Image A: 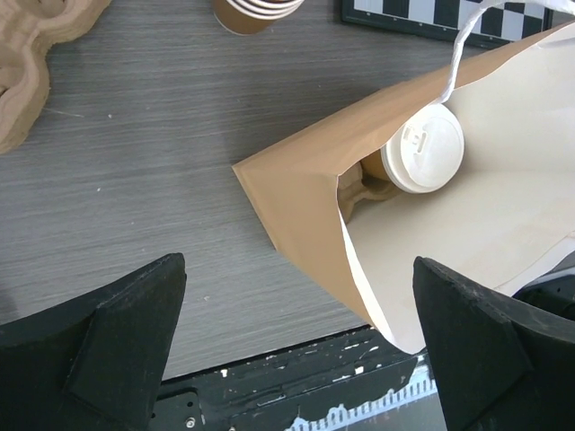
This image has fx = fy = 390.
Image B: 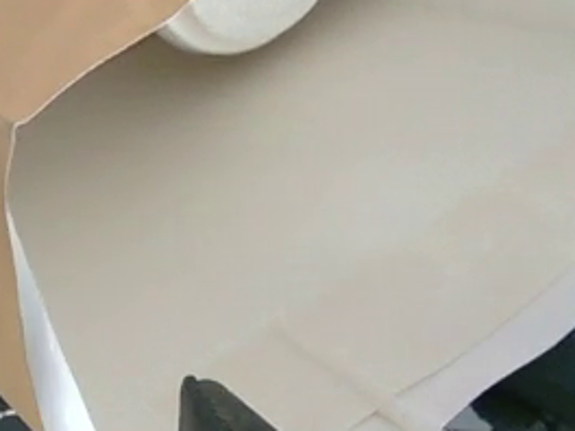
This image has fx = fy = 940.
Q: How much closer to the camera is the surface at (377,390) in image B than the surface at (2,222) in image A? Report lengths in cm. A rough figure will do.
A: 15 centimetres
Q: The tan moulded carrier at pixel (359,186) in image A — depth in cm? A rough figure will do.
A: 44 centimetres
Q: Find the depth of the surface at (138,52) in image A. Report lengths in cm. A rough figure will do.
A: 39 centimetres
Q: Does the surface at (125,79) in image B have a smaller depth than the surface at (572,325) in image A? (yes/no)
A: no
